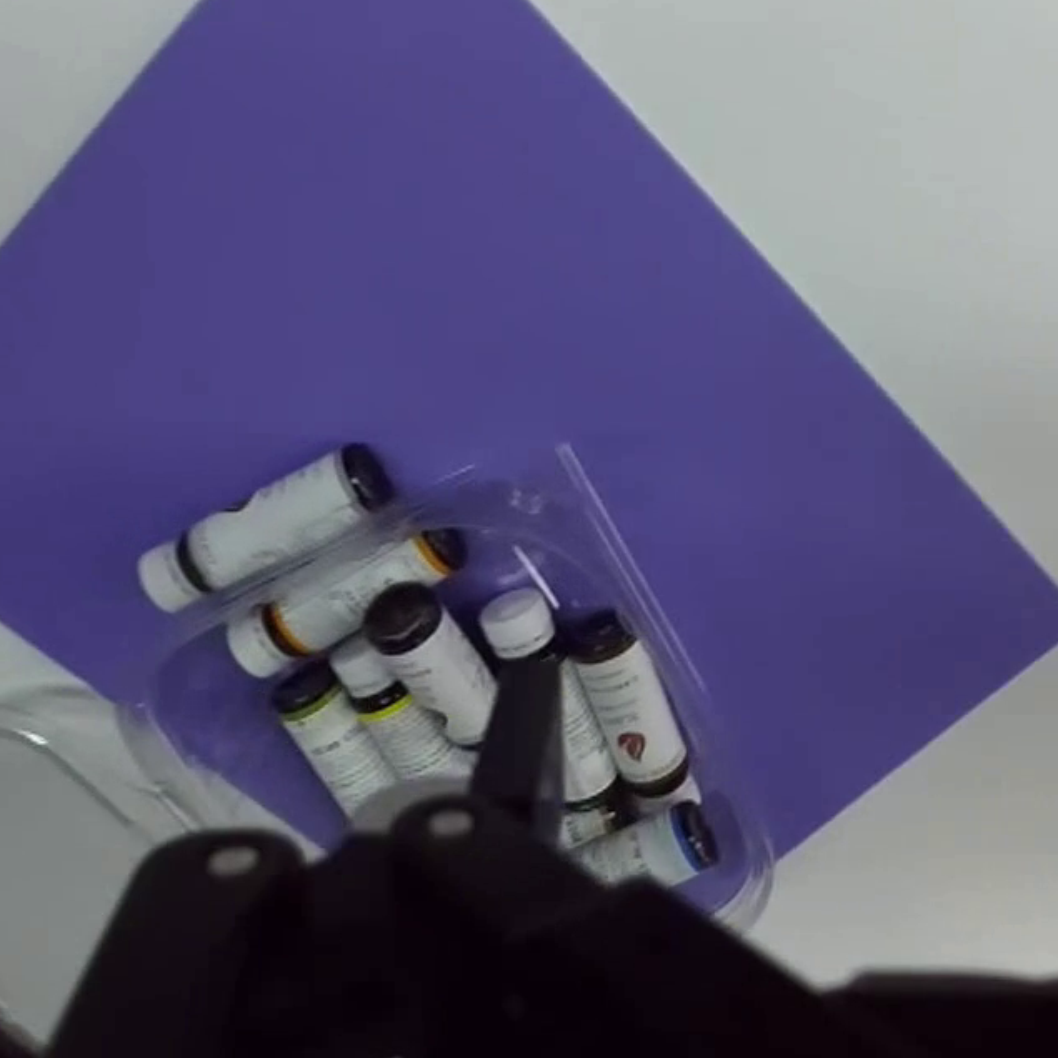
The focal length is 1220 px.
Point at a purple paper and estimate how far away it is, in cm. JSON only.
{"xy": [369, 240], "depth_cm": 35.1}
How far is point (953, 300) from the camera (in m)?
0.368
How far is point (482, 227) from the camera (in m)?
0.351
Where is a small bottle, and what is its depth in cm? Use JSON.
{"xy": [309, 504], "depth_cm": 36.4}
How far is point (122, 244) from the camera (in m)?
0.349
